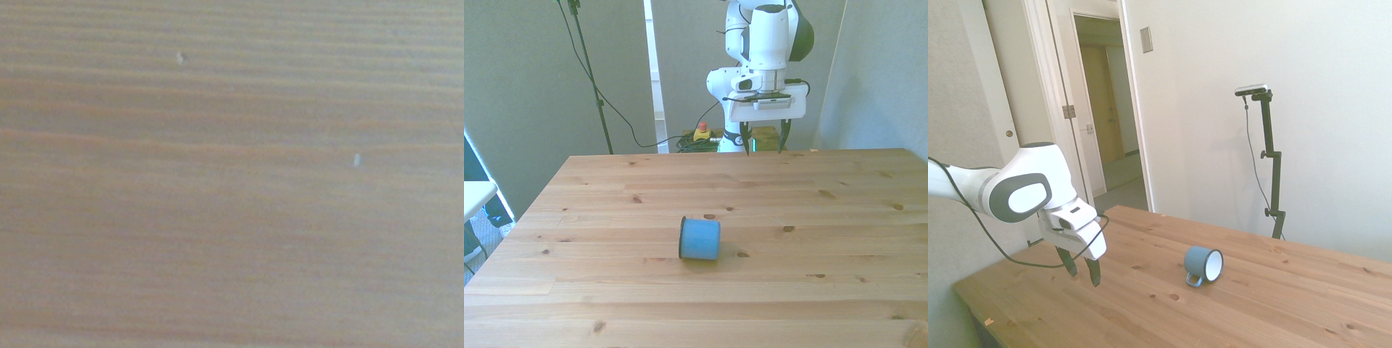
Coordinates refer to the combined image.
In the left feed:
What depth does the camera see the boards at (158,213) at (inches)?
approximately 9.8 inches

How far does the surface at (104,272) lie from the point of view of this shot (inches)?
approximately 9.6 inches

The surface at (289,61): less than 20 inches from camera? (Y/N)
Y

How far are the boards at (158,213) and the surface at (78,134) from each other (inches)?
approximately 1.2 inches

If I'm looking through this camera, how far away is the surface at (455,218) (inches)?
approximately 10.0 inches

